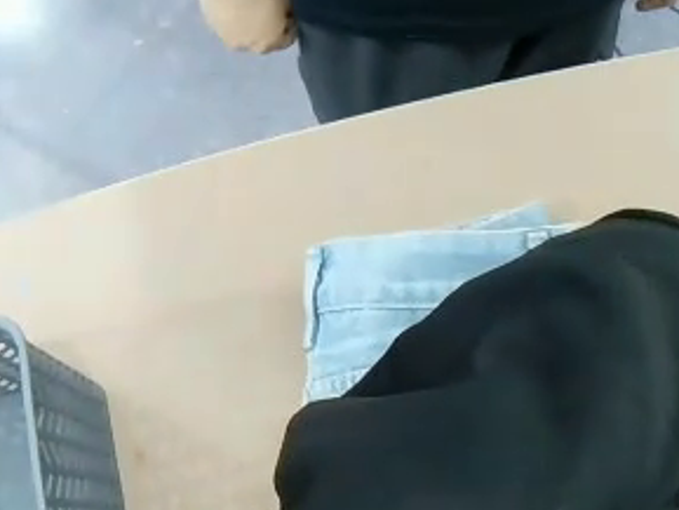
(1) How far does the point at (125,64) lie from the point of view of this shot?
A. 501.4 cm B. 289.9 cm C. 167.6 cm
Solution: C
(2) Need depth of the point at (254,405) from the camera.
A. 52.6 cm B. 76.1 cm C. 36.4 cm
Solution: A
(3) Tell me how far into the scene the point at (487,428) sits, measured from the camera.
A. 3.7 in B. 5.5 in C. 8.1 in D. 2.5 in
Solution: B
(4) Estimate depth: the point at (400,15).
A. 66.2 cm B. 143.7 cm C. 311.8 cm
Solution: A
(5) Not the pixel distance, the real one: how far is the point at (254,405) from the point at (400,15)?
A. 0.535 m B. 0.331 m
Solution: B
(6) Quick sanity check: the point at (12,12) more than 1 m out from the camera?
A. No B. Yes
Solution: B
